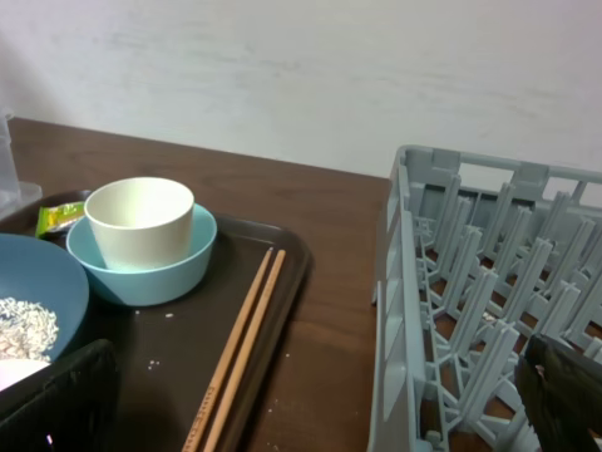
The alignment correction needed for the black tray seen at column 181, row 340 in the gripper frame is 0.100 metres to the left and 0.135 metres down.
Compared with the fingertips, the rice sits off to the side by 0.221 metres to the left.
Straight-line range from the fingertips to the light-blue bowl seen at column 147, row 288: 0.243 metres.
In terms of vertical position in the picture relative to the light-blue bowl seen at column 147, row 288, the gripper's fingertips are further down.
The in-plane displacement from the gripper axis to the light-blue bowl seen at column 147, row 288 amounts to 0.125 metres to the left and 0.098 metres down.
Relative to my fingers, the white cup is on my left.
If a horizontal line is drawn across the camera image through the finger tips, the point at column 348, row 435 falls below it.
